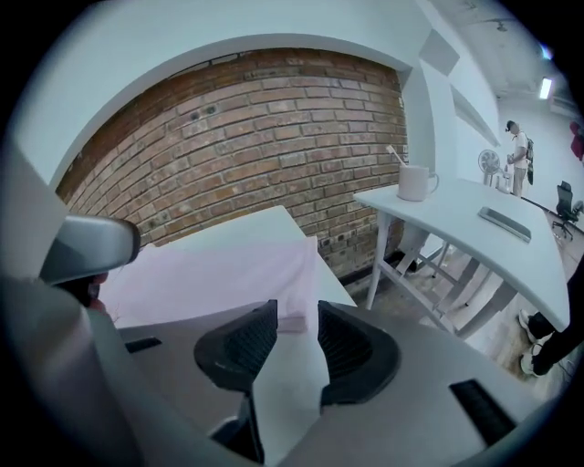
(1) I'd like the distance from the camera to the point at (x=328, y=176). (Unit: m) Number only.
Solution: 0.566
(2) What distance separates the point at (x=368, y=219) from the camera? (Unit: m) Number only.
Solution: 0.723
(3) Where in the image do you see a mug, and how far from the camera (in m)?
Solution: (x=415, y=181), 0.260 m
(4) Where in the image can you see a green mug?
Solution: not in the image
